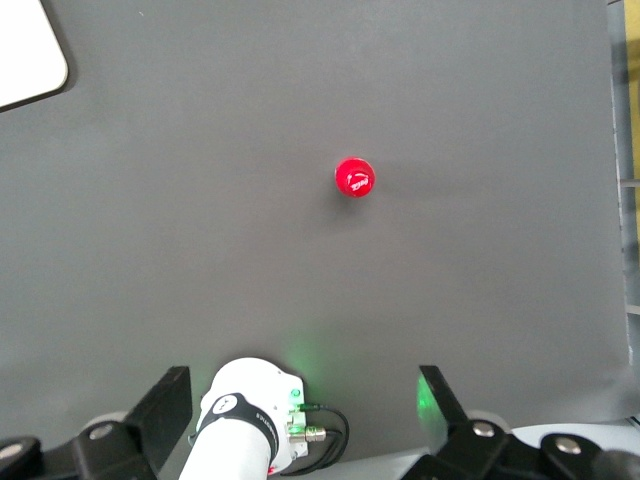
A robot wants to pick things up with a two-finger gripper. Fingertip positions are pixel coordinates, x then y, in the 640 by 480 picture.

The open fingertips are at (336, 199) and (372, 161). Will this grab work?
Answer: Yes

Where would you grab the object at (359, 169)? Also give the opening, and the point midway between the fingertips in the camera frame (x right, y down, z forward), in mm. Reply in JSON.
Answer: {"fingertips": [[339, 199], [369, 161]], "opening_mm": 59, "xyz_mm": [36, -73, 468]}

